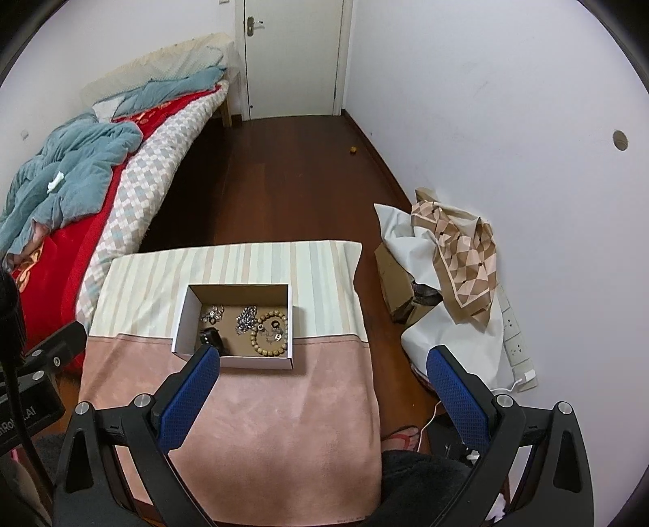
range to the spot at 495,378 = 60.2 centimetres
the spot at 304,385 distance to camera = 37.0 centimetres
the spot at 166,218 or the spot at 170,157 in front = The spot at 170,157
